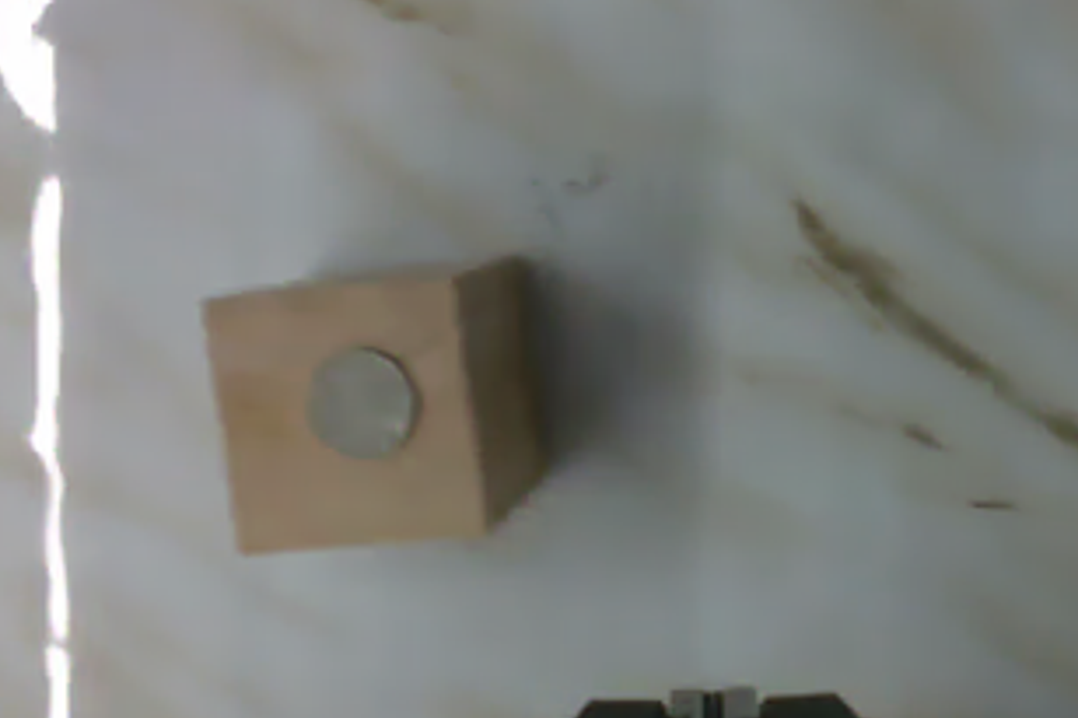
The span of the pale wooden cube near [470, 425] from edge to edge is 7.7 cm.
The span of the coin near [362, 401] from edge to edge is 2.5 cm.
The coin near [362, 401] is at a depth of 35.3 cm.
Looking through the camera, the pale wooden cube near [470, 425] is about 35.2 cm away.
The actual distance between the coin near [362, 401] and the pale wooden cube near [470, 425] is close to 2.5 cm.
